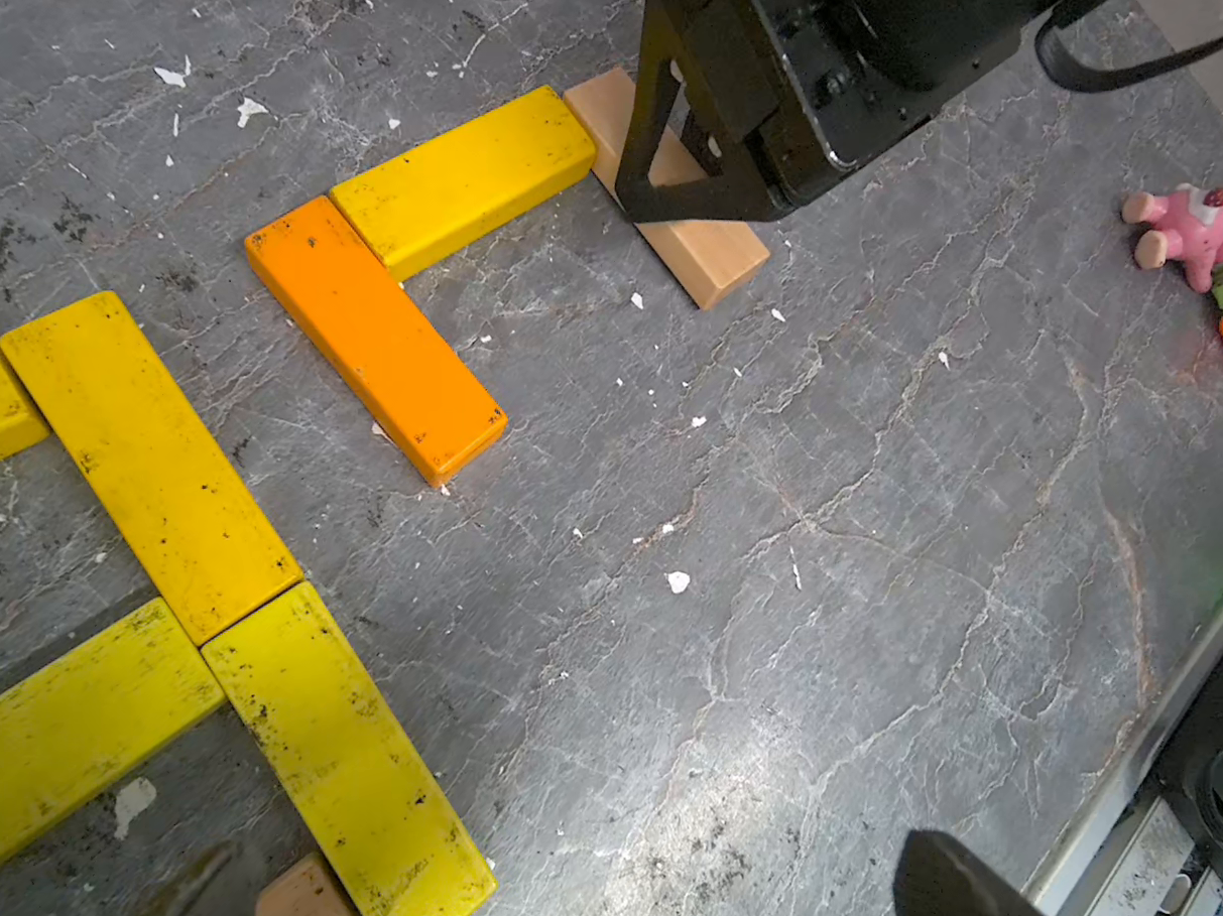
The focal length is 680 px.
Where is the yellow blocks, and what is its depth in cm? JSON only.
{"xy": [147, 464], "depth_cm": 17.3}
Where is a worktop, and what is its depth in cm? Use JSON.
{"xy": [769, 611], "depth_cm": 22.9}
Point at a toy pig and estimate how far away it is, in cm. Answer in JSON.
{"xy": [1203, 229], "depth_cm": 32.5}
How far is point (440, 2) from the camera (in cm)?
25.7
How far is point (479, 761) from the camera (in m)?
0.191
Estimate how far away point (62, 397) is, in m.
0.172
